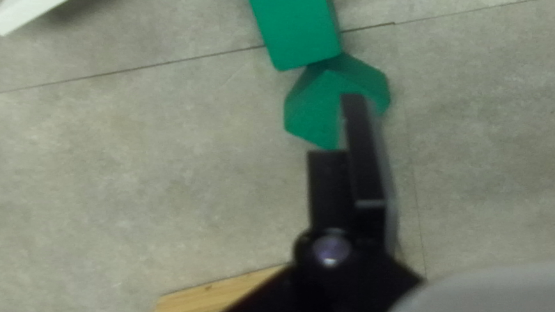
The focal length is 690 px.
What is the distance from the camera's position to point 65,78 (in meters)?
0.350

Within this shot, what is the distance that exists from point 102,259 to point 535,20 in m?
0.287

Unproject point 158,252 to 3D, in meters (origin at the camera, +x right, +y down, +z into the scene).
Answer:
(-0.072, 0.059, 0.431)

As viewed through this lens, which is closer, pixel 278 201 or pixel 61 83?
pixel 61 83

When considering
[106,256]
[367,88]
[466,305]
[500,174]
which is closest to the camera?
[466,305]

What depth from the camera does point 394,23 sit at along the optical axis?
0.326 meters

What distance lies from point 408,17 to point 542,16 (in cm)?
6.5

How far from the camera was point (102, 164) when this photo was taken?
15.18 inches

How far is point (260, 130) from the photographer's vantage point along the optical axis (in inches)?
14.51

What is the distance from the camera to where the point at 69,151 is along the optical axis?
380mm

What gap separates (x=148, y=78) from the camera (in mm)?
348

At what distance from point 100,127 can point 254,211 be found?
0.328 ft

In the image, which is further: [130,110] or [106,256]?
[106,256]

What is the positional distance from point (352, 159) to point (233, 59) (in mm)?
222

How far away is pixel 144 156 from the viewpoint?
0.381 m

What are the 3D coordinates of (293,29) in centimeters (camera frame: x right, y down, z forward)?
(0.7, -5.4, 29.3)

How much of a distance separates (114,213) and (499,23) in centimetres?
23.9

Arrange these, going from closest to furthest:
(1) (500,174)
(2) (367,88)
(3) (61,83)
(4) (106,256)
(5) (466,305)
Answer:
(5) (466,305) < (2) (367,88) < (3) (61,83) < (1) (500,174) < (4) (106,256)

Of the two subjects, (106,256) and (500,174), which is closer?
(500,174)

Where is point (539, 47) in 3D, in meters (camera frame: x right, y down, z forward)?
(0.130, -0.054, 0.332)

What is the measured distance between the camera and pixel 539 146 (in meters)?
0.371

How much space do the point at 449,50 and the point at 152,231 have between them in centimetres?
20.4

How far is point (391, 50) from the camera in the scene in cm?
33.5
